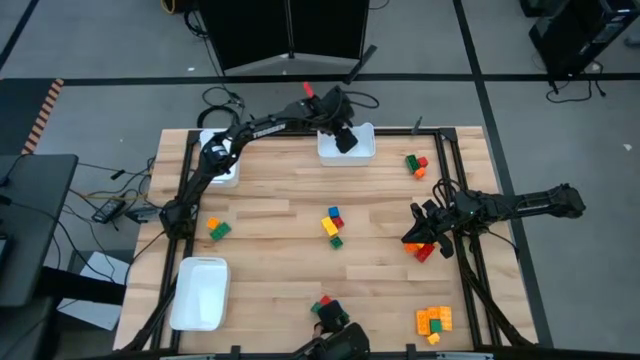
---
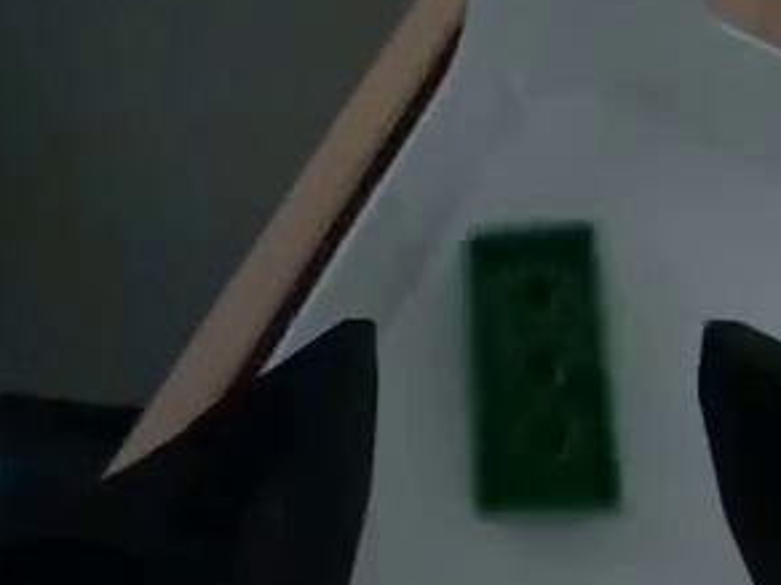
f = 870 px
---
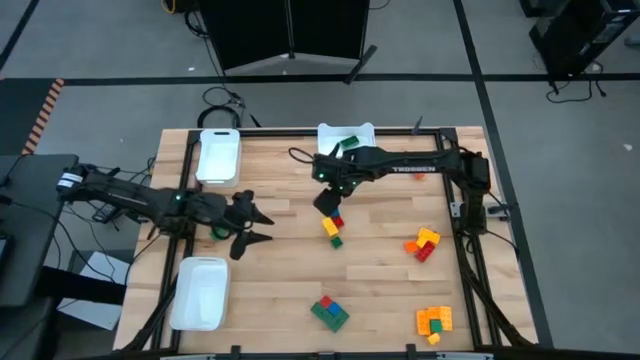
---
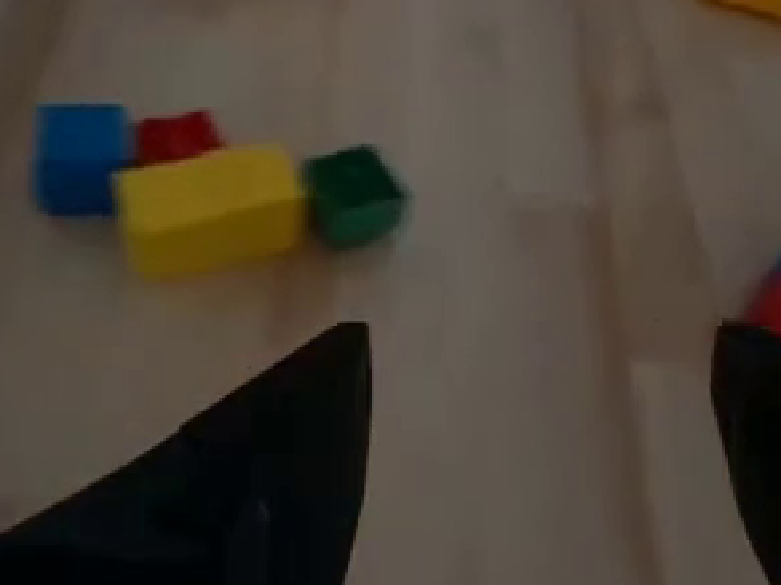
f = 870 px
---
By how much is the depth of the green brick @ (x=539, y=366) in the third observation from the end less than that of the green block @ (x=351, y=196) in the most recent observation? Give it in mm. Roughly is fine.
149 mm
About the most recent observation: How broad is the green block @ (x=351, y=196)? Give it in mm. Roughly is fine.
Approx. 38 mm
